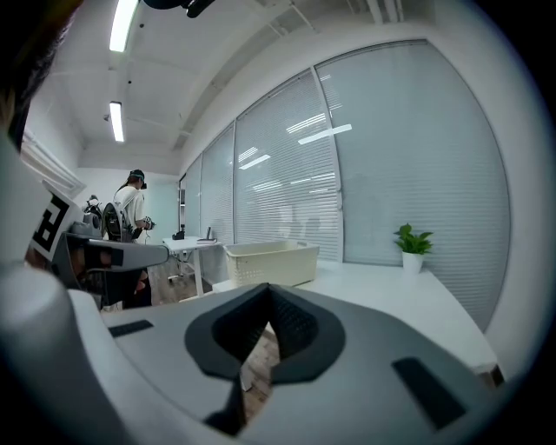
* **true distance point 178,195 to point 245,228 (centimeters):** 334
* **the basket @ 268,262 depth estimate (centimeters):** 40
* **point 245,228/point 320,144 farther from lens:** point 245,228
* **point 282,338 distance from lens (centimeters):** 8
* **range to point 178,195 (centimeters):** 331
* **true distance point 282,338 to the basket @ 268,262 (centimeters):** 33
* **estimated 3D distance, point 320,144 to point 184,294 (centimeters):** 230
